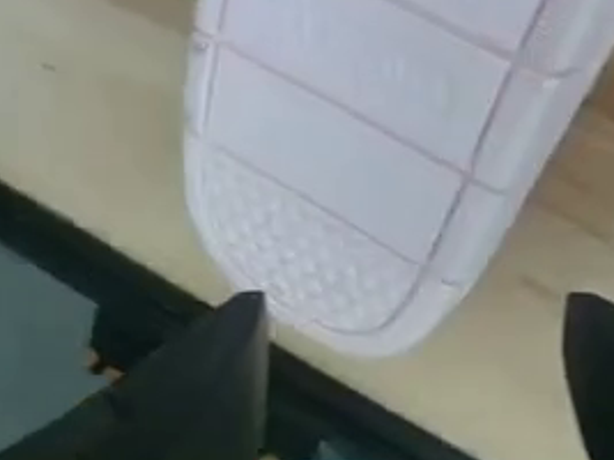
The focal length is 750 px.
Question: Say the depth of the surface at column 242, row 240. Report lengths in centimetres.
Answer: 18.3

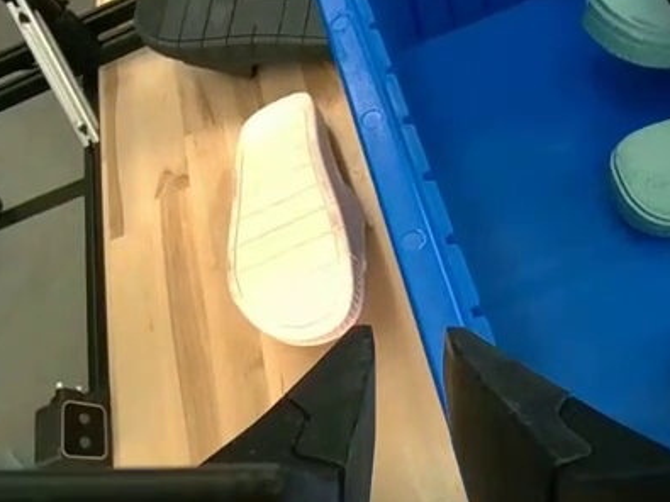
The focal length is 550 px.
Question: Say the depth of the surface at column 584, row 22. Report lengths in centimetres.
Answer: 38.5

